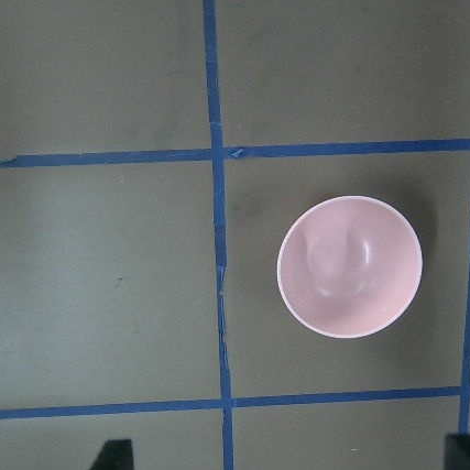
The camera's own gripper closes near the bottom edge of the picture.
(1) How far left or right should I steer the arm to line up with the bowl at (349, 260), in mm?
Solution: right by 78 millimetres
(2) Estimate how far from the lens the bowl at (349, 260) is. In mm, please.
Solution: 466 millimetres
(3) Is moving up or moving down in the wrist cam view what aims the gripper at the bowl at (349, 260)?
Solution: up
